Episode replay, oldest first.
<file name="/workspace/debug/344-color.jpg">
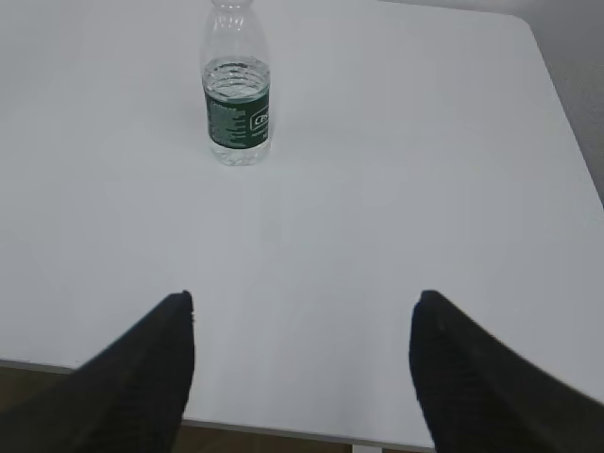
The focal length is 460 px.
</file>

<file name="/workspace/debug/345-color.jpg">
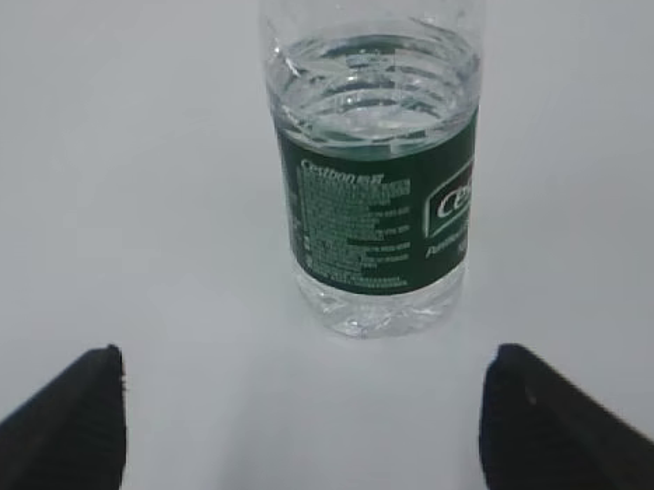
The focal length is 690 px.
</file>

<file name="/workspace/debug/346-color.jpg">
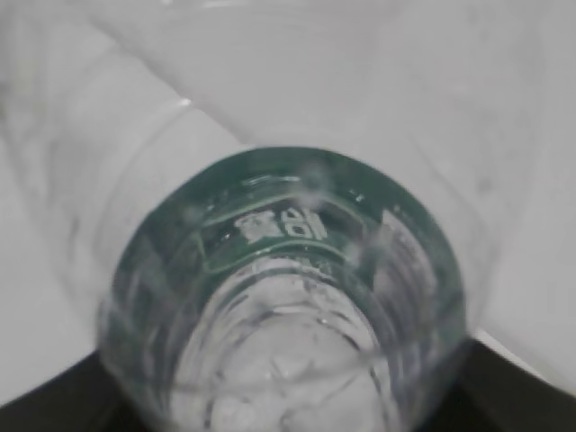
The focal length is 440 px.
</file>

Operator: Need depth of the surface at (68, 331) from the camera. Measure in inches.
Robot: Around 12.6 inches
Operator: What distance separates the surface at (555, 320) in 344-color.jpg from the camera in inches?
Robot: Around 14.8 inches
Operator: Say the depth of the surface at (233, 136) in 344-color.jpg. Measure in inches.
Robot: Around 16.6 inches
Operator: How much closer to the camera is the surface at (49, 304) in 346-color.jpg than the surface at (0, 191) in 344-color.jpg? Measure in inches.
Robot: 3.2 inches
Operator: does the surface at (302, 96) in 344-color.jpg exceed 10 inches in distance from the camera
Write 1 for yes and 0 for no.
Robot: 1
